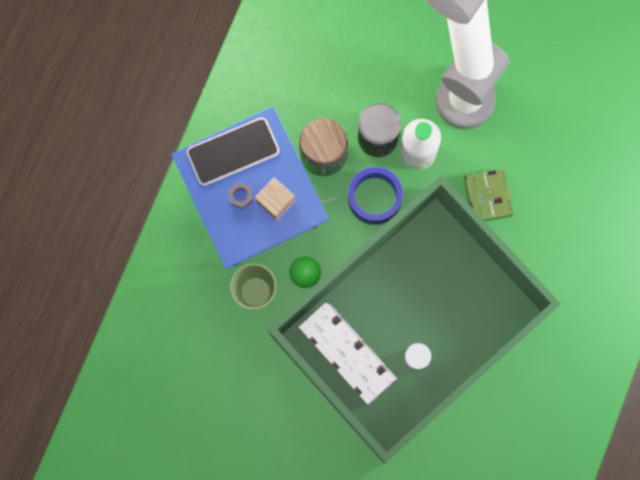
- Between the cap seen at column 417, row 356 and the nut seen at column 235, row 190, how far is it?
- 0.43 meters
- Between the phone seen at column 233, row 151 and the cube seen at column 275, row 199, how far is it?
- 0.13 meters
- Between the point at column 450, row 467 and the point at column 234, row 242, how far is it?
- 0.54 meters
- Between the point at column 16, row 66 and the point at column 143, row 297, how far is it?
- 0.95 meters
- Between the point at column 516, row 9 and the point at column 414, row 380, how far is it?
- 0.71 meters
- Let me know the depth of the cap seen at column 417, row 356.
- 2.40 meters
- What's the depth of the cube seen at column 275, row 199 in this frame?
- 2.32 meters
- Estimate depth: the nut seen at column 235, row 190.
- 2.36 meters
